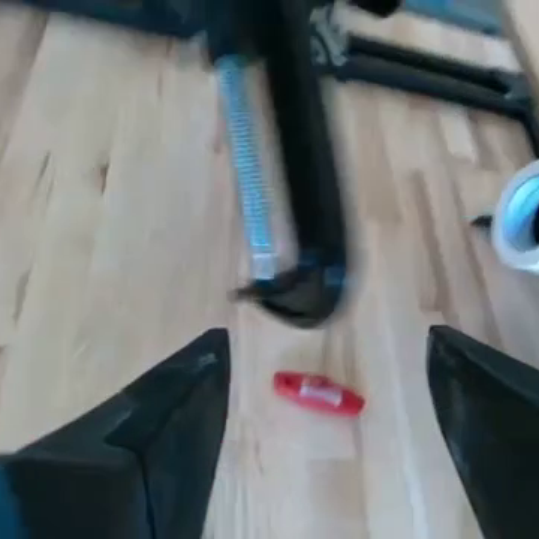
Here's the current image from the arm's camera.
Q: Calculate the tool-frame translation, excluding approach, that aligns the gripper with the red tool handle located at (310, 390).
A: Move 0.4in right and 6.7in down.
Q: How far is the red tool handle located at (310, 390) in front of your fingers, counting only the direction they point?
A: Close to 9.2in.
